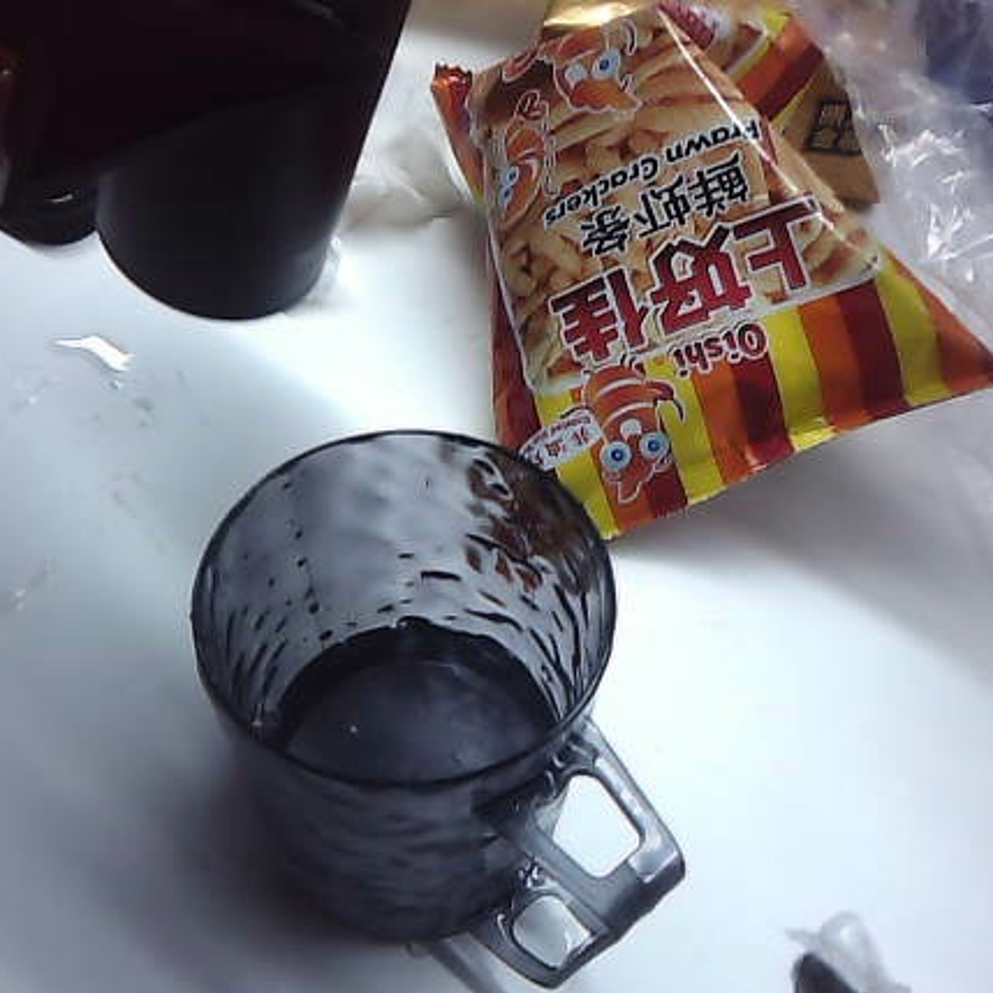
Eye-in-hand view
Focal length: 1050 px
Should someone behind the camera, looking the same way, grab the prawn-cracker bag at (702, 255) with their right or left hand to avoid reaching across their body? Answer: right
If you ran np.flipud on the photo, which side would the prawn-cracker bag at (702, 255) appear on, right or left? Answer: right
